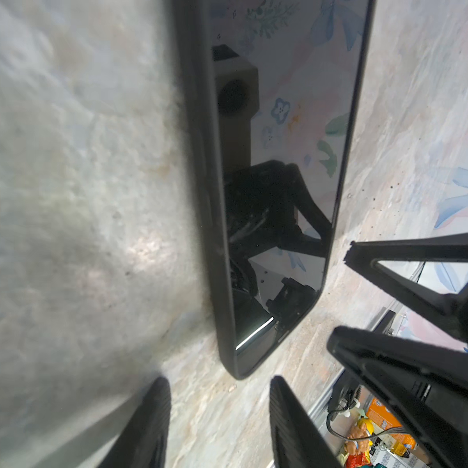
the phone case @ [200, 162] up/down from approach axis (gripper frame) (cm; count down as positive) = -7.3
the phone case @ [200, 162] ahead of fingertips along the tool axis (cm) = 1.3
